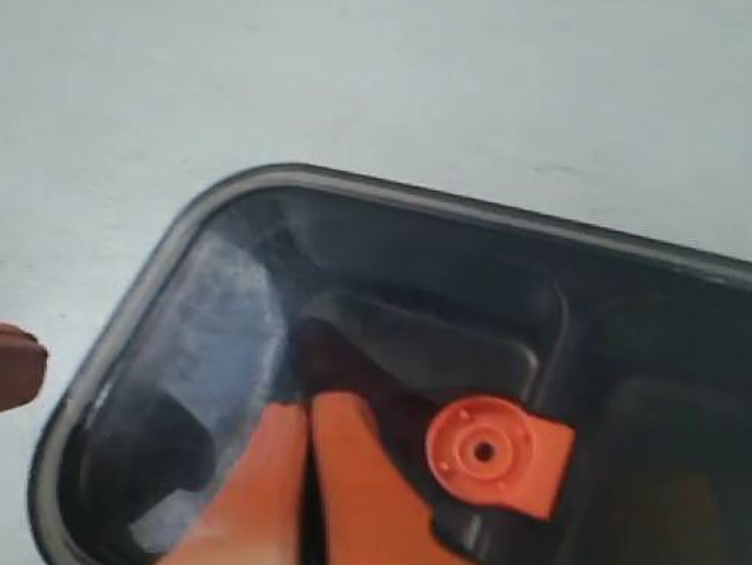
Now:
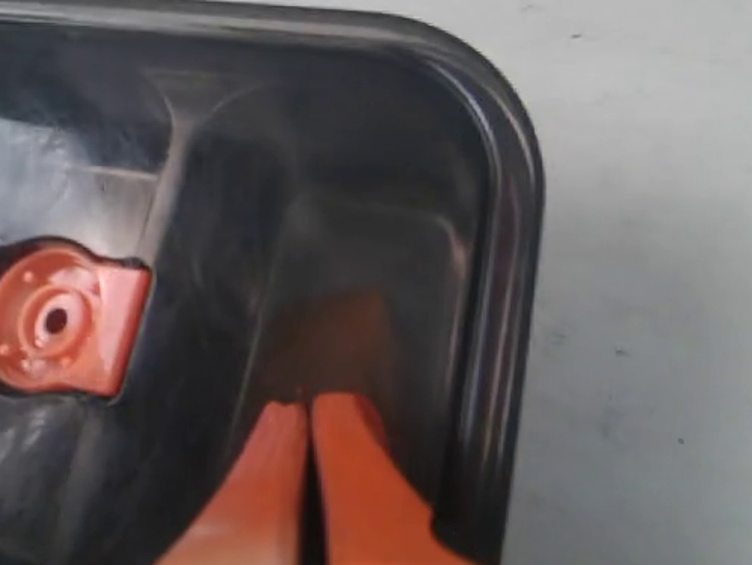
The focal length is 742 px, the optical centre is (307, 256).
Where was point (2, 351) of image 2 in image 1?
[443, 466]
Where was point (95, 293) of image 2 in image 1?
[525, 439]
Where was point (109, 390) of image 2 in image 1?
[548, 518]
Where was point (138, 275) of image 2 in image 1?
[570, 432]
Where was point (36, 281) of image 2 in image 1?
[469, 419]
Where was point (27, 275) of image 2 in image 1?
[463, 413]
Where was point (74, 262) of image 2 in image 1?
[507, 411]
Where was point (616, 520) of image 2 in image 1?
out of view
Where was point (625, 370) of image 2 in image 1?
out of view
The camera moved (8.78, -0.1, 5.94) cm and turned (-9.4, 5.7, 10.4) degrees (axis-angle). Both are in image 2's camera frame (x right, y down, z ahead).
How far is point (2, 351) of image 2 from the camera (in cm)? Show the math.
In image 1: (443, 466)
Lens distortion: small
With the camera's turn undone = (443, 466) rotated by (9.4, -5.7, -10.4) degrees = (388, 318)
Disparity in x = 388 - 2 = 386 px
Pixels from centre = 388 - 307 = 81 px
Depth = (focal length * move right - pixels from centre * move ahead) / disparity = (742 * 8.78 - 81 * 5.94) / 386 = (6514.76 - 481.14) / 386 = 6033.62 / 386 = 15.6 cm
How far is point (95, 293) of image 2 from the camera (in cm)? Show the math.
In image 1: (525, 439)
Lens distortion: small
With the camera's turn undone = (525, 439) rotated by (9.4, -5.7, -10.4) degrees = (460, 278)
Disparity in x = 460 - 95 = 365 px
Pixels from centre = 460 - 307 = 153 px
Depth = (focal length * move right - pixels from centre * move ahead) / disparity = (742 * 8.78 - 153 * 5.94) / 365 = (6514.76 - 908.82) / 365 = 5605.94 / 365 = 15.4 cm
